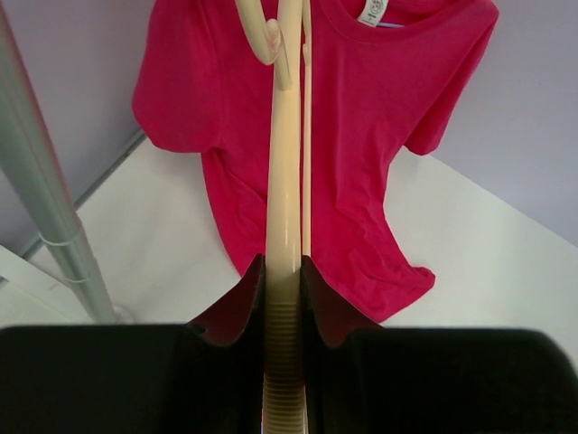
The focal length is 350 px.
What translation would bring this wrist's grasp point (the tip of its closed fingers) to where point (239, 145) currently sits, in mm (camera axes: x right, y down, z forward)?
(-66, -120, 323)

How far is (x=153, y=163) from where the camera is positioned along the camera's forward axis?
1.911ft

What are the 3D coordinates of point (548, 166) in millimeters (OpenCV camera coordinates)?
(518, -107, 698)

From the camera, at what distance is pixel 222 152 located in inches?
18.39

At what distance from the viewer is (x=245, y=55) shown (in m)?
0.377

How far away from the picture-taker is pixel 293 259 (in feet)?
0.407

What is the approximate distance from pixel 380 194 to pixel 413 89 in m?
0.209

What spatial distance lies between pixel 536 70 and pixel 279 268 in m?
0.667

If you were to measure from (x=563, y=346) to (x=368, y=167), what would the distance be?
534mm

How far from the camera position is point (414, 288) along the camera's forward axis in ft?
2.044

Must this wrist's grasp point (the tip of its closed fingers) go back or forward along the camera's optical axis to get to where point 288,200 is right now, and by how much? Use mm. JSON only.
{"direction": "back", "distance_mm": 20}

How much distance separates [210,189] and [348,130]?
0.709ft

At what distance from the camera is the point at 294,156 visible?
0.446 ft

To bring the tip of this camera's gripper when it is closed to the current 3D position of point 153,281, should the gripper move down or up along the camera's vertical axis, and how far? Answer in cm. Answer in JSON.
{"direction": "down", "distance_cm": 6.9}

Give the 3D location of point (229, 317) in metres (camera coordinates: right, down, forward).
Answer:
(-0.014, 0.023, 0.084)

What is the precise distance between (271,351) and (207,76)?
0.340 m

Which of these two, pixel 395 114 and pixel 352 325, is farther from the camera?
pixel 395 114

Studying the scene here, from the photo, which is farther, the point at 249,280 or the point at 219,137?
the point at 219,137

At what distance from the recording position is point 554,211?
774 mm

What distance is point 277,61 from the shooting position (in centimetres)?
13.2

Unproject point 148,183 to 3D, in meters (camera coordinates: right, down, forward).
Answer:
(-0.229, -0.060, 0.565)

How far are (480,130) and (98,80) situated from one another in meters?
0.679

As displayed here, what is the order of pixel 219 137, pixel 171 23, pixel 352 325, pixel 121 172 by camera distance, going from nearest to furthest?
pixel 352 325 → pixel 171 23 → pixel 219 137 → pixel 121 172

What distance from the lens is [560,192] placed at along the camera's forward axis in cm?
73.0

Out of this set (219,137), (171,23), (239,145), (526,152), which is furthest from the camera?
(526,152)

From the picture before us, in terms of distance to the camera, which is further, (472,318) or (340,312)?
(472,318)

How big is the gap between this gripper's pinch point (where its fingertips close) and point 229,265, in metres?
0.414
